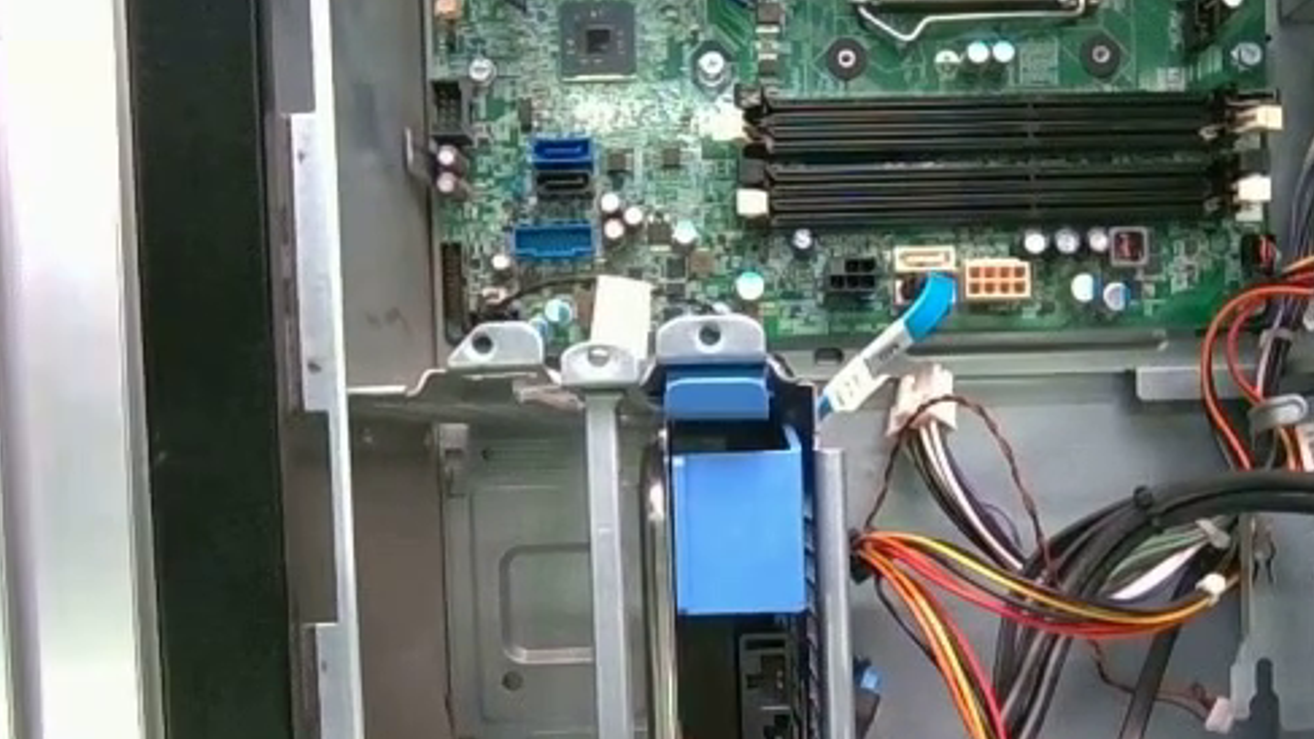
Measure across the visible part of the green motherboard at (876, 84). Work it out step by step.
Physical span ≈ 24.6 cm
Opposite edges: (433, 84), (1269, 84)
Apparent span = 1269 - 433 = 836 px
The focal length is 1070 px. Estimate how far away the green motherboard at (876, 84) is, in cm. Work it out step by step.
Distance from the camera = focal length · physical span / apparent span = 1070 · 24.6 / 836 = 31.5 cm
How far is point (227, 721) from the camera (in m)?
0.16
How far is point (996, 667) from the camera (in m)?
0.28
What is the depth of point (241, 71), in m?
0.15
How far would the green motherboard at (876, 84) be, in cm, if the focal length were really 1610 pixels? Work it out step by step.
Distance from the camera = focal length · physical span / apparent span = 1610 · 24.6 / 836 = 47.4 cm
